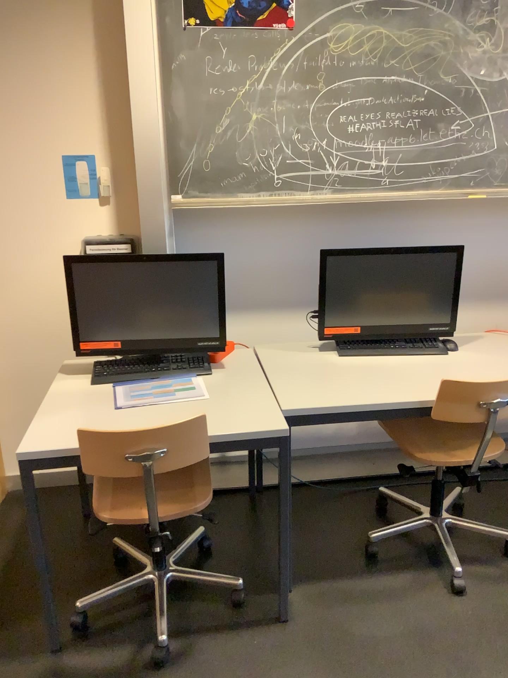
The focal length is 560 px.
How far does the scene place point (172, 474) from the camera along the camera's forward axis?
1.90 meters

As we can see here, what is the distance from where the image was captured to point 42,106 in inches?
91.3

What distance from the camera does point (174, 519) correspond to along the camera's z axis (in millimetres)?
2043

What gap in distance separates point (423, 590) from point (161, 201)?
1759 mm

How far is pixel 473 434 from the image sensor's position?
2.17 m

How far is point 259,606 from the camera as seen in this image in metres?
1.99

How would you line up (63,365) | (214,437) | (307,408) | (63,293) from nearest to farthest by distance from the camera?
(214,437) → (307,408) → (63,365) → (63,293)

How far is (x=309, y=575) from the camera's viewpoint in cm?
214

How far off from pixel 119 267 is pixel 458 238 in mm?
1620

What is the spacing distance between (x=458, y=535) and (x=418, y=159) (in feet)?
5.07

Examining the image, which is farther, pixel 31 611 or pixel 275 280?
pixel 275 280

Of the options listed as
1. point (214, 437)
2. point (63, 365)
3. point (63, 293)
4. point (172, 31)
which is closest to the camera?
point (214, 437)

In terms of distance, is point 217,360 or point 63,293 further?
point 63,293

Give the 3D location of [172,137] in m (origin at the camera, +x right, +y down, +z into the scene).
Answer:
(-0.32, -0.76, 2.20)

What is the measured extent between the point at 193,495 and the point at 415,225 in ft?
5.41

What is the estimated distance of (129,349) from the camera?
2.20 meters

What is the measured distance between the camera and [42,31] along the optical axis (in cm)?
225

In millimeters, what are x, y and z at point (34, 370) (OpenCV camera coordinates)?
(-1017, 182, 2621)

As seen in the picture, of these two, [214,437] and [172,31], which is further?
[172,31]

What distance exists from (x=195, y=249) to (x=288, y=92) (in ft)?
2.55

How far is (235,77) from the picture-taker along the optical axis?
2158mm

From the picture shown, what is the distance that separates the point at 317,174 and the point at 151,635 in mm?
1810

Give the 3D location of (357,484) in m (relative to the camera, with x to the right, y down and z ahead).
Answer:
(0.50, 0.73, 2.69)
